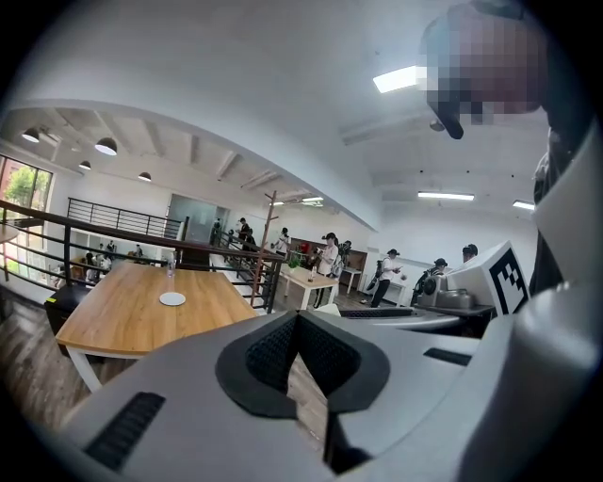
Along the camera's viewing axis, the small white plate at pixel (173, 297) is 65 centimetres out.
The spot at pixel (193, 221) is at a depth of 578 centimetres.
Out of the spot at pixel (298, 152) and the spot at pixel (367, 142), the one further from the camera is the spot at pixel (367, 142).
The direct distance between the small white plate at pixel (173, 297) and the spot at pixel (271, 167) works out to 171 centimetres.
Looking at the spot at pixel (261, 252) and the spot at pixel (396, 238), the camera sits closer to the spot at pixel (261, 252).
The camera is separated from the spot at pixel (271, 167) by 169 centimetres.
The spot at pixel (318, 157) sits 208 centimetres from the camera.
